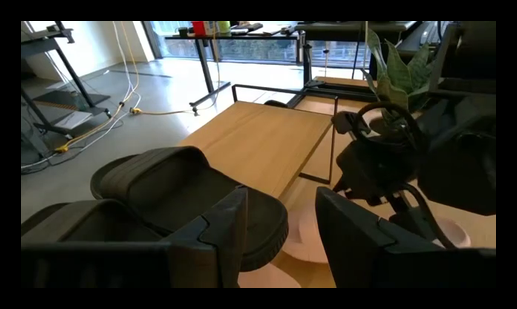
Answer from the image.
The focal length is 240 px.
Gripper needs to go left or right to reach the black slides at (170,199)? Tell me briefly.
Left, no doubt.
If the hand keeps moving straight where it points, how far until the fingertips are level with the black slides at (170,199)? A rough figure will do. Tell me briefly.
112 millimetres from the fingertips.
